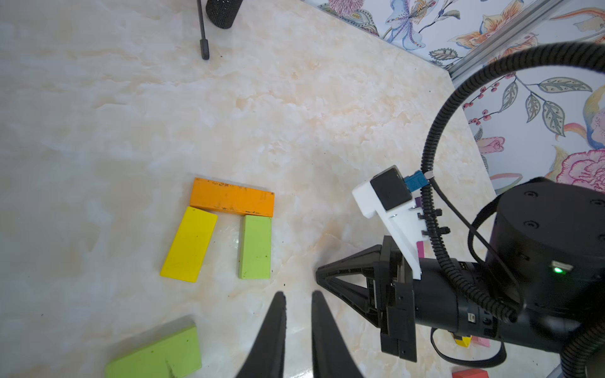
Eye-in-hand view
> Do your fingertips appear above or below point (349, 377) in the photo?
In the photo, the fingertips are above point (349, 377).
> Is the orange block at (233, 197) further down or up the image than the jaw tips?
The orange block at (233, 197) is further up in the image.
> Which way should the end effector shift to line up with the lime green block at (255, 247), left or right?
Left, as far as I can tell.
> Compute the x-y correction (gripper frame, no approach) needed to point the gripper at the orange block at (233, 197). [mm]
It's 71 mm left and 26 mm down.
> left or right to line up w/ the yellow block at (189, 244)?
That's left.
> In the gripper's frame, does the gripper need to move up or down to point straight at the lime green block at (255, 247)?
Move the gripper down.
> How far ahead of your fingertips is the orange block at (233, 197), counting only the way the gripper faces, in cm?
Close to 13.4 cm.
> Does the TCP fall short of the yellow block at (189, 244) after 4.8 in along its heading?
no
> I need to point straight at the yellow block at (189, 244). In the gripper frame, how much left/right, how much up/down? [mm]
It's 102 mm left and 46 mm down.
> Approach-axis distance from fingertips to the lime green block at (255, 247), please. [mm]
It's 107 mm.
